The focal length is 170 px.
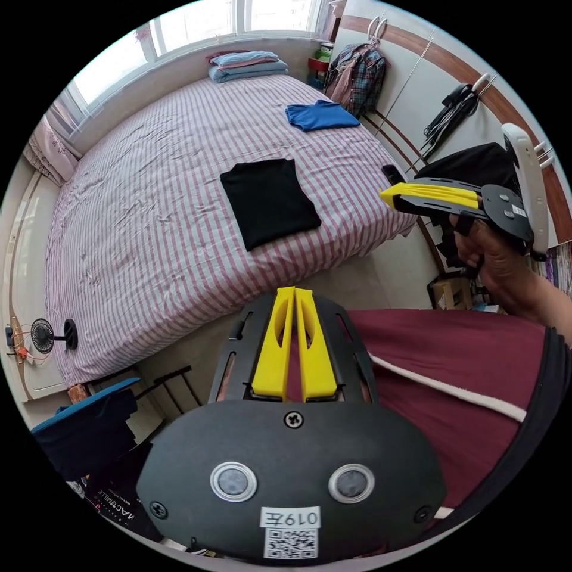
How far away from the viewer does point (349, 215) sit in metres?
0.538

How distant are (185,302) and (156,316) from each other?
0.446 feet

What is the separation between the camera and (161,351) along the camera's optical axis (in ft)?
3.273

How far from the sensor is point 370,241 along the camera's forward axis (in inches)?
24.72

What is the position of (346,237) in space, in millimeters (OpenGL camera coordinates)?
(200, 182, -553)

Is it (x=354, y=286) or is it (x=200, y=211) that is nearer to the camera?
(x=200, y=211)

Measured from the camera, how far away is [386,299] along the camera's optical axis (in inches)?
46.19

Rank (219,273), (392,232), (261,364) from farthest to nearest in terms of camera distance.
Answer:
(392,232) → (219,273) → (261,364)

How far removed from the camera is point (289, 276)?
1.882 feet

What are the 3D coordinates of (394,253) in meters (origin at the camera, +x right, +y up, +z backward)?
(0.862, 0.294, -1.207)

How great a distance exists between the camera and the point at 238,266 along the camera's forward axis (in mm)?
502

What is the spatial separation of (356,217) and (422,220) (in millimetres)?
1224

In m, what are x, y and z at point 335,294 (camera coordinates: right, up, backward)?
(0.319, -0.037, -1.143)

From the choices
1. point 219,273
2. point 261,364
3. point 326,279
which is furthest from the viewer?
point 326,279

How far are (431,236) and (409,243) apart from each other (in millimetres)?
260

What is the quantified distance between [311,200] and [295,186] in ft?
0.238

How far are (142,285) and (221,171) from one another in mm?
533

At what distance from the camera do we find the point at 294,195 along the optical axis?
505 mm

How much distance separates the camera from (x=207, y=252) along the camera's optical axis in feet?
1.655

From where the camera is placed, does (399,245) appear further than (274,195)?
Yes

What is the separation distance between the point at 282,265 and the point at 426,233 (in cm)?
151.5

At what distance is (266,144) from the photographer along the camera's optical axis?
1.832 ft

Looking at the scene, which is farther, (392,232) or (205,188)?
(392,232)
